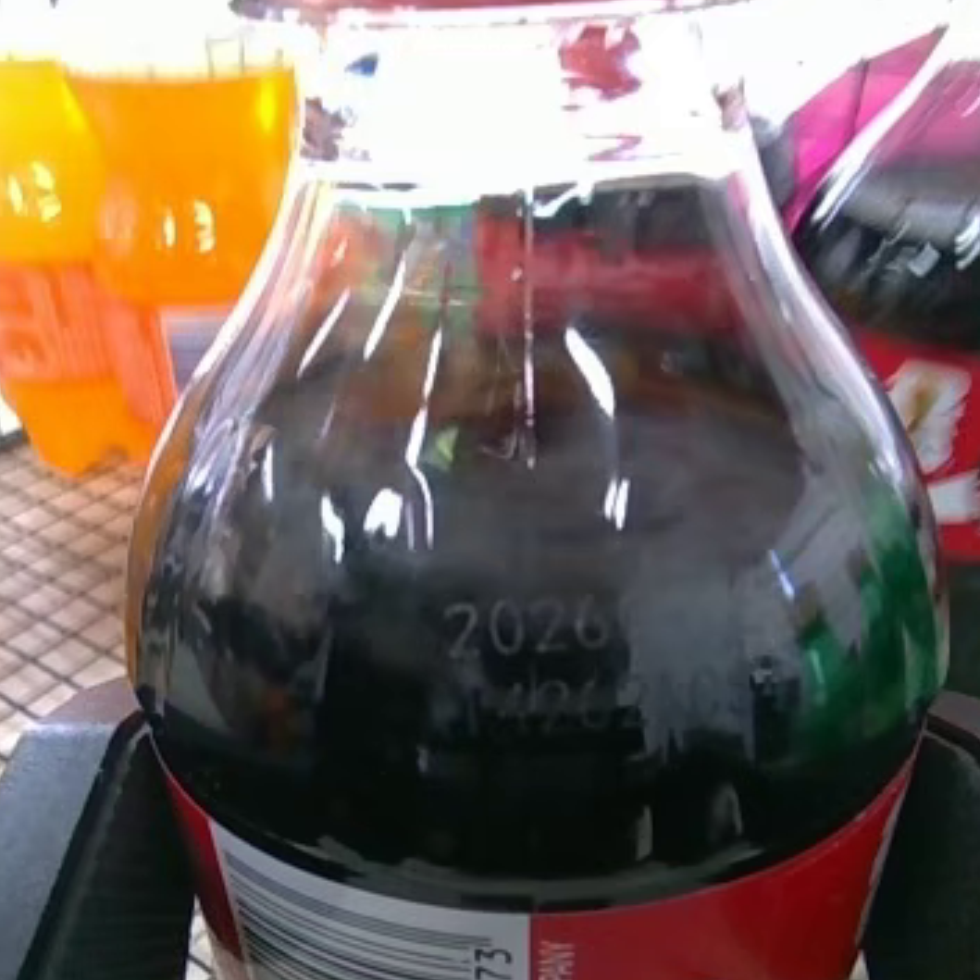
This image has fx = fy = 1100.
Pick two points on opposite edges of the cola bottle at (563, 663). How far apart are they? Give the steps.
Physical span ≈ 5.5 cm
Opposite edges: (129, 663), (945, 663)
Span in pixels = 945 − 129 = 816 px
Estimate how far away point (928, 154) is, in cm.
14.9
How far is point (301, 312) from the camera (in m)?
0.071
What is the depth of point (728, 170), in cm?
6.8
